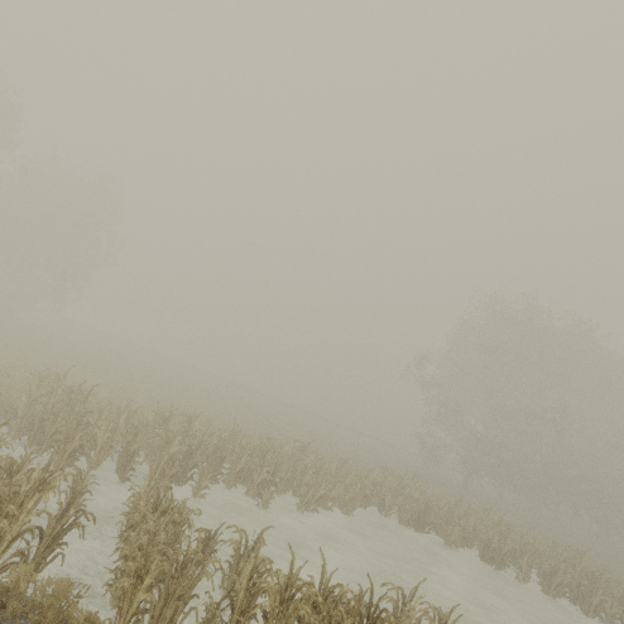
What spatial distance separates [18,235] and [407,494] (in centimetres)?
3337

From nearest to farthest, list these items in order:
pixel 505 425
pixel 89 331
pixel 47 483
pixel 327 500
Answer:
1. pixel 47 483
2. pixel 327 500
3. pixel 505 425
4. pixel 89 331

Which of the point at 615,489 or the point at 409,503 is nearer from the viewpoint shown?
the point at 409,503

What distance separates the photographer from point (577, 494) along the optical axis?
32.4m

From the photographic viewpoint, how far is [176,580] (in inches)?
251

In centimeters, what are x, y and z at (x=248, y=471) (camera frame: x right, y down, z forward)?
(-250, 623, 1506)

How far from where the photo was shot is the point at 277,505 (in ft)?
49.3

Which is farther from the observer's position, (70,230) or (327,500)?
(70,230)

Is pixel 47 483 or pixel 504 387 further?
pixel 504 387

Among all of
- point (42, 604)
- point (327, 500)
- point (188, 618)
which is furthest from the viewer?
point (327, 500)

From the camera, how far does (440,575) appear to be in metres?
15.0

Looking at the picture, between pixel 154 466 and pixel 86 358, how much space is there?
69.9ft

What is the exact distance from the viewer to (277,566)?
10694mm

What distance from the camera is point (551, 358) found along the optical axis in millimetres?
33998

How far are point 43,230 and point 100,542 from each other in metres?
31.2

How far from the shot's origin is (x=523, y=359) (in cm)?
3341

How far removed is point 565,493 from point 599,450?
770 centimetres

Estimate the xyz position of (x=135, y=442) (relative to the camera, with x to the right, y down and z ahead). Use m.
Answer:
(-5.28, 3.94, 11.51)

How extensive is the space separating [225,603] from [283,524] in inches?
244
